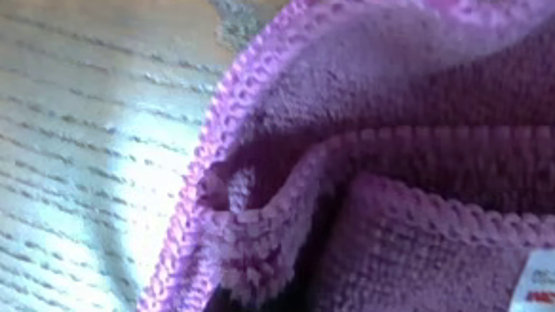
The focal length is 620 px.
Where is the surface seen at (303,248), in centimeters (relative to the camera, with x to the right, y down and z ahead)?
(0.4, 1.5, 10.2)

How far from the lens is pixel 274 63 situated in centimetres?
9.9

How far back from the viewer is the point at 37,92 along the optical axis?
0.117 meters

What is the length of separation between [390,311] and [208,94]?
0.049 meters

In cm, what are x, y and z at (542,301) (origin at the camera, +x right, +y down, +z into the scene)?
(4.2, 2.3, 10.1)

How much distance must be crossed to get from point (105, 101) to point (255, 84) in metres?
0.033

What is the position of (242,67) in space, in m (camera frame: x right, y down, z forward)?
(-0.006, -0.015, 0.101)

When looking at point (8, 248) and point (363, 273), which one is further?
point (8, 248)

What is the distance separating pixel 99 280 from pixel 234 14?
61mm

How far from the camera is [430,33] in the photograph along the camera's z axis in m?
0.094

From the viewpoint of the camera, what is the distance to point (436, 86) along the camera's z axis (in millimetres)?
100

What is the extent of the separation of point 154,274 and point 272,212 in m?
0.029

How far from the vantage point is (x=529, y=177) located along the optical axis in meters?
0.101

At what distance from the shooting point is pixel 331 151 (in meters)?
0.103

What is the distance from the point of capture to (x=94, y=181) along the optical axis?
0.120m

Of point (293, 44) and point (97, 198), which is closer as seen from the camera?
point (293, 44)

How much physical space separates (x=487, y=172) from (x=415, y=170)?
0.011 m

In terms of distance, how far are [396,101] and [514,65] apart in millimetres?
19

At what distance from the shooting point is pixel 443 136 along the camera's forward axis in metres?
0.101

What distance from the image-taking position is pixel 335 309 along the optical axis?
0.344ft

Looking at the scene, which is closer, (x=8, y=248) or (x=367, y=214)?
(x=367, y=214)
